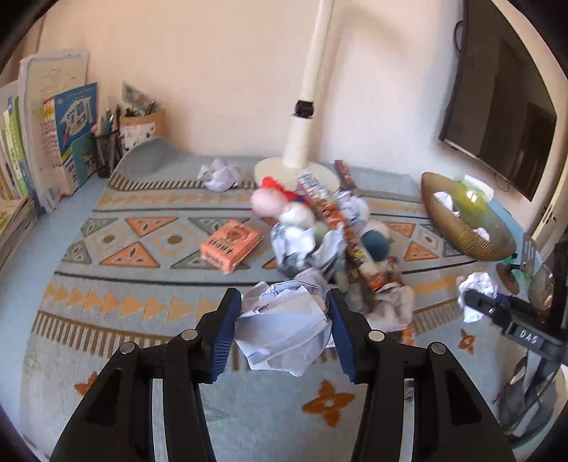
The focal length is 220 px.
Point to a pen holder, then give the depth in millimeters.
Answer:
[104,149], 303 millimeters

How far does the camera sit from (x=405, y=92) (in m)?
0.373

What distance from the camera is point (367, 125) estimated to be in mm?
430

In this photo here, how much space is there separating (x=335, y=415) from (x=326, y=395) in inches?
0.76

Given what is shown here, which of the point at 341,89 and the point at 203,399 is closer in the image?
the point at 203,399

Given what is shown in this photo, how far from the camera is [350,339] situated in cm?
7.3

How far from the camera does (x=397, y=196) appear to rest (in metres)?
0.428

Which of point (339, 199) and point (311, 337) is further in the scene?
point (339, 199)

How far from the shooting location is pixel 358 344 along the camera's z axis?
0.230 feet

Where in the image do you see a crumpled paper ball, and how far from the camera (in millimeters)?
(284, 330), 92 millimeters

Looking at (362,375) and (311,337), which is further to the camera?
(311,337)

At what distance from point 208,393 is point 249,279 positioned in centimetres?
11.8

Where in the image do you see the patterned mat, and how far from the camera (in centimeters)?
[142,320], 15.7 centimeters

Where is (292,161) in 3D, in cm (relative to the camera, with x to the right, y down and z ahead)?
(2.0, -14.2, 39.2)

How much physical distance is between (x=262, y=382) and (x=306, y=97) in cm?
40.2

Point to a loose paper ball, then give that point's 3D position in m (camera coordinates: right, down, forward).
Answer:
(220, 174), at (-0.091, -0.094, 0.307)

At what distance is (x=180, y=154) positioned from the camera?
1.303 ft

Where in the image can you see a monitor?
(497,117)

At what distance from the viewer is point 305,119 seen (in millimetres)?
340

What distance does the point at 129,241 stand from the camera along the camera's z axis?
0.223 m

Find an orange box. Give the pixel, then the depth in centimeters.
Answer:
(229, 245), 21.9 centimeters

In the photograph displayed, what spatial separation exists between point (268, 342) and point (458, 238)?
363mm

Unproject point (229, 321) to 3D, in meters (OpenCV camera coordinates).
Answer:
(-0.023, 0.037, 0.090)
